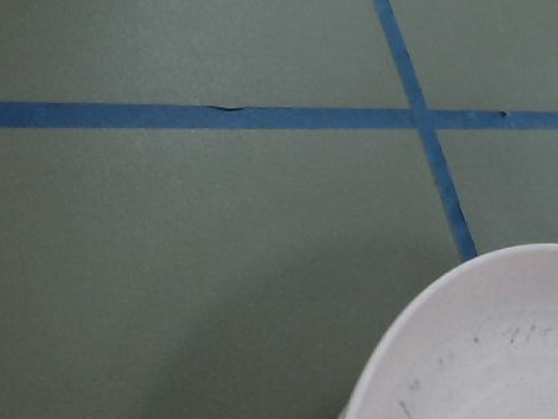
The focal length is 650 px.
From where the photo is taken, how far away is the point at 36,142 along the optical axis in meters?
0.22

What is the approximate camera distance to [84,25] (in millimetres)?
244

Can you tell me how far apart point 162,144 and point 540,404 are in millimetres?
162

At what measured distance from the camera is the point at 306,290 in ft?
0.78

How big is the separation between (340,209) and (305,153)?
0.087ft

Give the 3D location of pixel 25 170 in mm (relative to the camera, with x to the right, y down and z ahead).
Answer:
(-83, -13, 212)

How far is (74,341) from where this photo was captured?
0.643 ft

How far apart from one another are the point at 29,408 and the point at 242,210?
9.9 cm

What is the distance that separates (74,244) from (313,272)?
3.40 inches

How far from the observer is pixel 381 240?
0.853 ft

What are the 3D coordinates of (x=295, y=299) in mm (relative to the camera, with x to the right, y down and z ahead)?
(6, 33, 233)

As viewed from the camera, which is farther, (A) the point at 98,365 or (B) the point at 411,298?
(B) the point at 411,298

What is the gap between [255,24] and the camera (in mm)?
279

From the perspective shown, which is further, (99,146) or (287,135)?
(287,135)

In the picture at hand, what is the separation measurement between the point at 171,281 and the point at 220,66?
0.309 ft

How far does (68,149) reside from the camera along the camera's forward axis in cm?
22.1

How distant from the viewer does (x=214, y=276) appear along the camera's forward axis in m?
0.22

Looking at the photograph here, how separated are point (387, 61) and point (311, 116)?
57 millimetres

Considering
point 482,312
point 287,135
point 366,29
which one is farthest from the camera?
point 366,29

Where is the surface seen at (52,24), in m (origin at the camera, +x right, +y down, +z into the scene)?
(-0.082, -0.067, 0.238)

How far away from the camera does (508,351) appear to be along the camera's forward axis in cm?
22.0

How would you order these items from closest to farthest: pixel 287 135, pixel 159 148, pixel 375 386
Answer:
pixel 375 386
pixel 159 148
pixel 287 135
